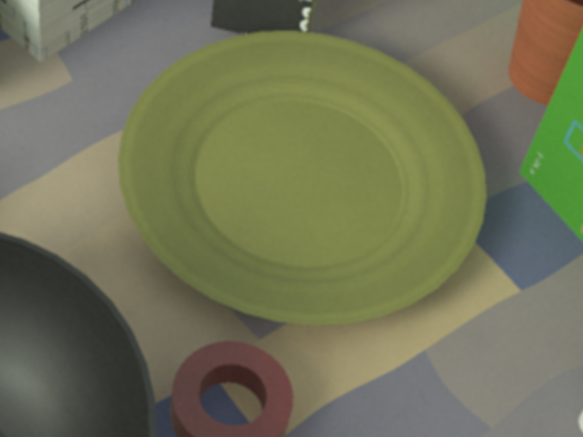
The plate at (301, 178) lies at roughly 27.2 inches from the camera.
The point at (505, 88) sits 29.7 inches from the camera.
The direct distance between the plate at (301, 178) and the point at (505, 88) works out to 5.7 inches.
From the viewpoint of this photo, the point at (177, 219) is 25.9 inches away.
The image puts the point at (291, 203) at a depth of 26.8 inches.
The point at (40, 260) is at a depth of 22.3 inches.
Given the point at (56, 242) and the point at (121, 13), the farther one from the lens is the point at (121, 13).
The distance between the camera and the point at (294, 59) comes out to 28.7 inches.
